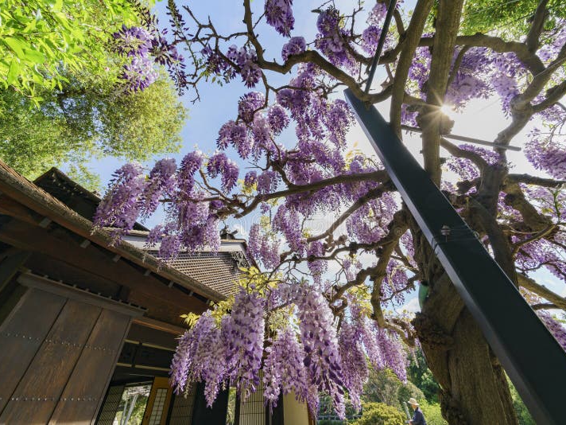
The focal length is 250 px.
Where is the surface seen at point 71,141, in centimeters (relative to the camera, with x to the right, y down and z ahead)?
(-886, -299, 1054)

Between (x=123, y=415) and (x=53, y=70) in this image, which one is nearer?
(x=53, y=70)

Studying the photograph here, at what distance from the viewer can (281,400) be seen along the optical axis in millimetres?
6580

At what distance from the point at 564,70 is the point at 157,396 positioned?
29.3 feet

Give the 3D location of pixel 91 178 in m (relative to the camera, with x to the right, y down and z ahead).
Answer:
(-9.09, -1.60, 11.88)

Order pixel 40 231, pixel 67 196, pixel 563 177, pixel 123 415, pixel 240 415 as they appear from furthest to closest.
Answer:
pixel 123 415 → pixel 240 415 → pixel 67 196 → pixel 563 177 → pixel 40 231

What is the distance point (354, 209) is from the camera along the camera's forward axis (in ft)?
9.98

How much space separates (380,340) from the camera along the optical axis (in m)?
4.20

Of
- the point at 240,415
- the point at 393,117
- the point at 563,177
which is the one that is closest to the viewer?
the point at 393,117

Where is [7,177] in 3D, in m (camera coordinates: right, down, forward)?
(-2.21, -0.28, 2.01)

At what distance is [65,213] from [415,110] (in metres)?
3.72

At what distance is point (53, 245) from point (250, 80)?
3.02 meters

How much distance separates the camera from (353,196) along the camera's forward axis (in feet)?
13.5

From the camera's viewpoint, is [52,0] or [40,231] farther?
[40,231]

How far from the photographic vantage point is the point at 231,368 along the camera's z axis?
2.69m

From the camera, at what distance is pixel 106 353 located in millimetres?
2782

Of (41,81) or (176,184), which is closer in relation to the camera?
(41,81)

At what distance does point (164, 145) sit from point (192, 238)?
9.71 metres

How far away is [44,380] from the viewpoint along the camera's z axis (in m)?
2.29

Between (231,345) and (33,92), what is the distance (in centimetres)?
347

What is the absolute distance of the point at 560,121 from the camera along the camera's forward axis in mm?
2984

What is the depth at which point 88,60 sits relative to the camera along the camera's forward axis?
4.19 meters

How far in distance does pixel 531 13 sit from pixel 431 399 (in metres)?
28.9
